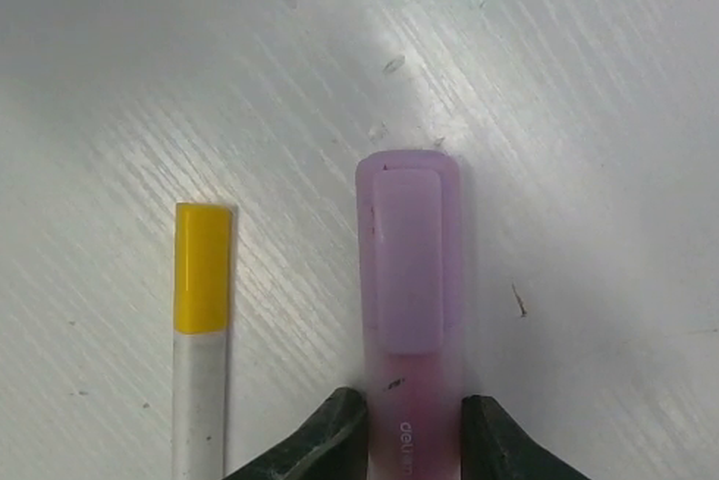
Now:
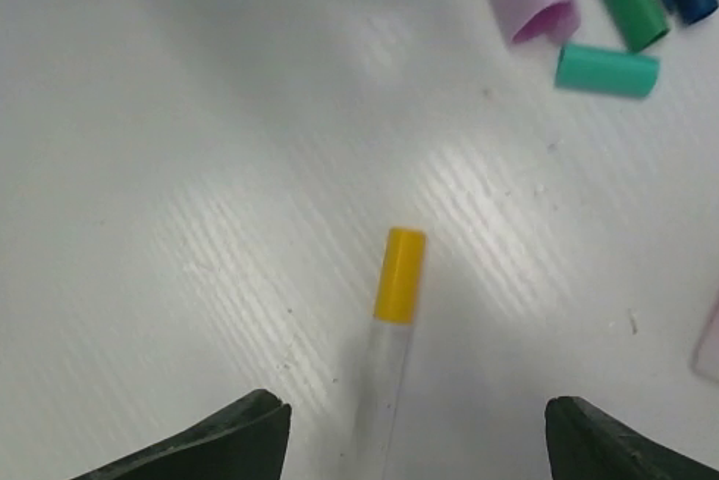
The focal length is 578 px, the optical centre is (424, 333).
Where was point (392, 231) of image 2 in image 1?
[179, 207]
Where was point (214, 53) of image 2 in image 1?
out of view
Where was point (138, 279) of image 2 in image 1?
out of view
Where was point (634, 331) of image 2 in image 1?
[522, 314]
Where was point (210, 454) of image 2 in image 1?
on the gripper
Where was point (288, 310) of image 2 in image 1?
[63, 325]
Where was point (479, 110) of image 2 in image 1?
[277, 22]
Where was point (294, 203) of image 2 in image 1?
[42, 179]
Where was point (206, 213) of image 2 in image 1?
out of view
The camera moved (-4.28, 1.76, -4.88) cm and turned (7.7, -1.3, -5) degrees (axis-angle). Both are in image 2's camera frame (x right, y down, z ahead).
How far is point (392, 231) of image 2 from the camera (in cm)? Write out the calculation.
Match in image 1: (179, 207)
Lens distortion: small
Without the rotation = (179, 207) rotated by (-7.7, 1.3, 5) degrees = (208, 268)
Parallax in x = 208 - 392 = -184 px
Pixels from centre = 208 - 424 = -216 px
Depth = (focal length * move right - pixels from centre * move ahead) / parallax = (578 * (-4.28) - (-216) * (-4.88)) / (-184) = (-2473.84 - 1054.08) / (-184) = -3527.92 / (-184) = 19.2 cm
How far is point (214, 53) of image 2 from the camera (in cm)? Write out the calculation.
Match in image 1: out of view, so can't triangulate
Depth by eye ≈ 18.9 cm
